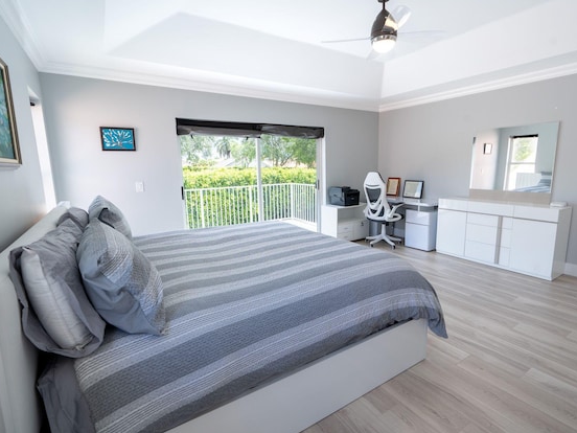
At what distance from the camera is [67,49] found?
2.61 meters

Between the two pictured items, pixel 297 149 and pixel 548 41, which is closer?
pixel 548 41

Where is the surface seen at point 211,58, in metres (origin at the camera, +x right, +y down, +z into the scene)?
(-0.78, -1.61, 3.00)

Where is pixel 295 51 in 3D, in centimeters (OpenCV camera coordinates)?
(8, -183, 324)

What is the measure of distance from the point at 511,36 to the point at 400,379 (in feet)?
11.0

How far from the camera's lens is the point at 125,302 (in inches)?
46.6

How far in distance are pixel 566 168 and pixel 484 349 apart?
2.62 metres

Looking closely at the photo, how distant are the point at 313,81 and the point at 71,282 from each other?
3.44 meters

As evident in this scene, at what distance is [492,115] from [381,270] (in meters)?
3.39

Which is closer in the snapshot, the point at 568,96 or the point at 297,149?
the point at 568,96

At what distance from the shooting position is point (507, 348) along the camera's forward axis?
2.11 m

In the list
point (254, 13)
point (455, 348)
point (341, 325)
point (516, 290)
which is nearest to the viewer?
point (341, 325)

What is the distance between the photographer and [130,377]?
3.55ft

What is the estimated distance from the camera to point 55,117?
9.86 ft

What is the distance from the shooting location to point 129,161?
3.36 metres

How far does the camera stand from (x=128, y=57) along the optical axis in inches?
109

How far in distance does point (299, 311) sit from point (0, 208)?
162 cm

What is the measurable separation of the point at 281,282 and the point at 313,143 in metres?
3.69

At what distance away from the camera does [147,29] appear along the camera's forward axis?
2556 mm

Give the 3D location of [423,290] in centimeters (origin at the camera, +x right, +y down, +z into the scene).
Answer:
(88, 48, 187)

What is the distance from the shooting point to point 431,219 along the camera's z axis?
4339 mm

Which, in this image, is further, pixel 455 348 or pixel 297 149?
pixel 297 149

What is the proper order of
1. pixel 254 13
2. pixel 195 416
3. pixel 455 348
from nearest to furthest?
pixel 195 416, pixel 455 348, pixel 254 13
